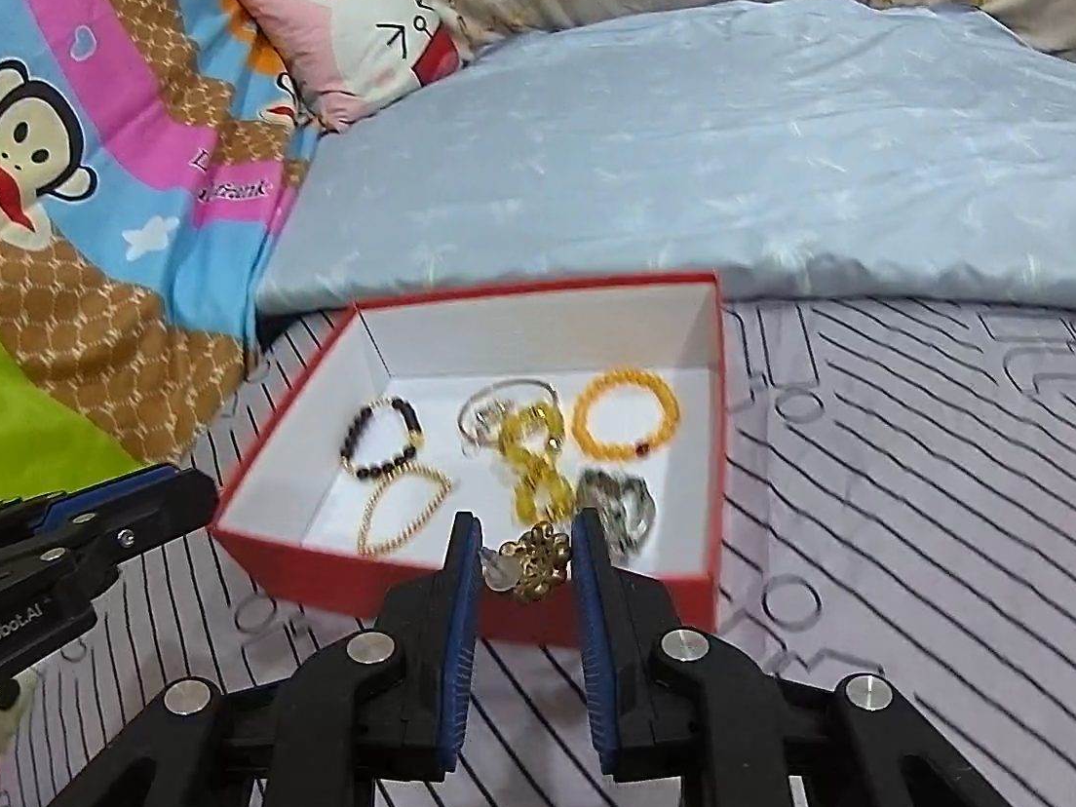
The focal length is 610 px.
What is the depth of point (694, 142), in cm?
51.7
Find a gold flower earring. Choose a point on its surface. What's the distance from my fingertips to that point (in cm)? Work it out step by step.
Where the fingertips would meet: pixel (532, 550), depth: about 12.9 cm
Gold flower earring: pixel (537, 557), depth: about 12.5 cm
Forward = object depth - fingertip depth = 12.5 - 12.9 = -0.4 cm
Right of the fingertips: about 0.1 cm
Down from the fingertips: about 0.0 cm
Total distance = sqrt(forward^2 + right^2 + down^2) = sqrt((-0.4)^2 + 0.1^2 + 0.0^2) = 0.4 cm
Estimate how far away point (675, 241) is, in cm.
39.3
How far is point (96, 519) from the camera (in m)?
0.129
